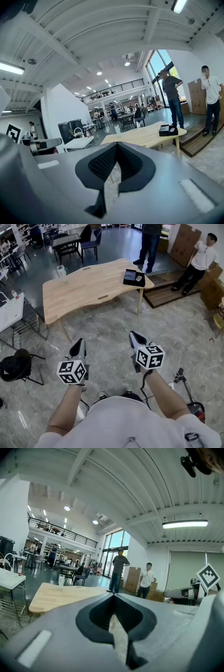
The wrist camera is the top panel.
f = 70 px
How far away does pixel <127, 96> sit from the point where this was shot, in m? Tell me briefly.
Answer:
Measured from the camera, pixel <127, 96> is 6.8 meters away.
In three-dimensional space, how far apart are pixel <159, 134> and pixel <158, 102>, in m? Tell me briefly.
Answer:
Measured point to point, pixel <159, 134> and pixel <158, 102> are 4.8 meters apart.
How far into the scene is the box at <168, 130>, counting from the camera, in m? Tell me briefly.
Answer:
The camera sees the box at <168, 130> at a depth of 0.7 meters.
